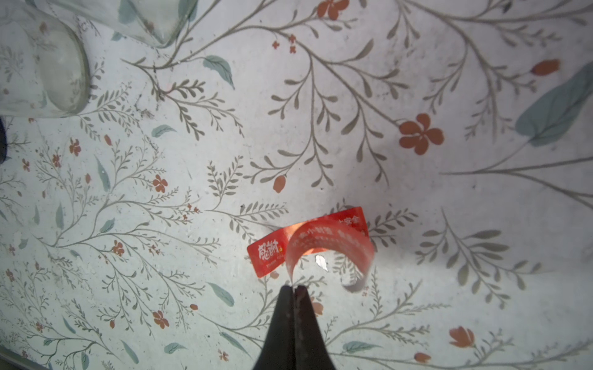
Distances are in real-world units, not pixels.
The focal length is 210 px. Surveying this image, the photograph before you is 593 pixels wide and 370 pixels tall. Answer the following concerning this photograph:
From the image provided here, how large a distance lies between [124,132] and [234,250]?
0.129m

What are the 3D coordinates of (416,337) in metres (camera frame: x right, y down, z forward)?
(0.072, 0.086, 0.121)

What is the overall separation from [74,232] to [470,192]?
0.339 meters

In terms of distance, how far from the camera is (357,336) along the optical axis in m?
0.133

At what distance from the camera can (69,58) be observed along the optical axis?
175 millimetres

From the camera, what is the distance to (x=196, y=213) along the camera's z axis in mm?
159

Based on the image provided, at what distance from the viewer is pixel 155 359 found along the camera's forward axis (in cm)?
20.8

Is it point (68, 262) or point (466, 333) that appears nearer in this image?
point (466, 333)

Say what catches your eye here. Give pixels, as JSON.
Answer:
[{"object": "red label", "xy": [321, 243]}]

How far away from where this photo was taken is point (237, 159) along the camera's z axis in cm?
14.0

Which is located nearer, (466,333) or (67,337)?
(466,333)

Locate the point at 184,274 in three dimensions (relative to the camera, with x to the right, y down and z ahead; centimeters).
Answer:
(-9.2, 7.4, 17.4)

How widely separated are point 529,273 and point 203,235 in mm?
193

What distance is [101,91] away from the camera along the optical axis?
6.71 inches

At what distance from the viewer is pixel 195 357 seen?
0.188 meters

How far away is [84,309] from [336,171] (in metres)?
0.322

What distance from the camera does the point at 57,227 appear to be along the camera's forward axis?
0.742ft

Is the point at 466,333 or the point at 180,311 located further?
the point at 180,311
